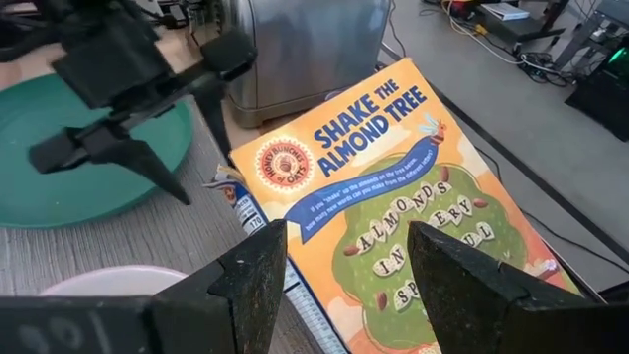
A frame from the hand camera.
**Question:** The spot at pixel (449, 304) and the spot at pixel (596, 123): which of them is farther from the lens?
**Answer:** The spot at pixel (596, 123).

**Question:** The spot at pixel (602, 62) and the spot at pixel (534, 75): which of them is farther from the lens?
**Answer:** The spot at pixel (534, 75).

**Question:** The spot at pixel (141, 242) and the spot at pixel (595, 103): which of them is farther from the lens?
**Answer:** The spot at pixel (595, 103).

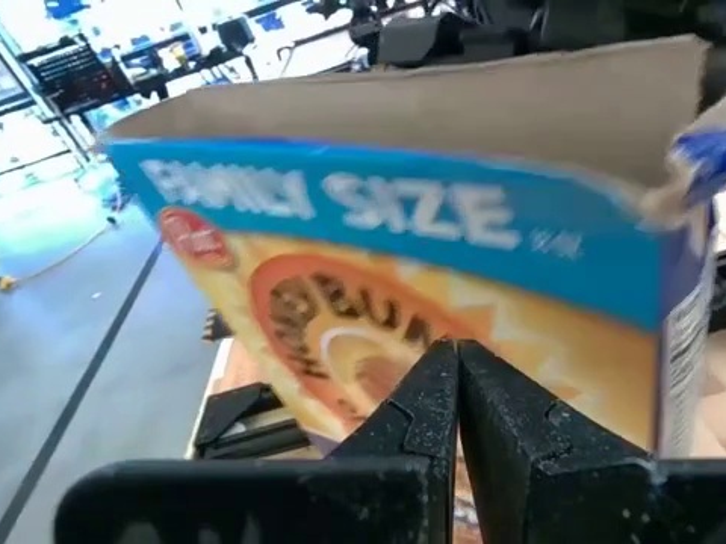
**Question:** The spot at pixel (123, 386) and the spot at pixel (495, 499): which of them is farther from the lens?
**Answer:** The spot at pixel (123, 386).

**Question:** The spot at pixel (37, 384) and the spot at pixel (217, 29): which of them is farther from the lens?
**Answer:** The spot at pixel (217, 29).

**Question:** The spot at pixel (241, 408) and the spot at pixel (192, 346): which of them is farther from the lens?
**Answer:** The spot at pixel (192, 346).

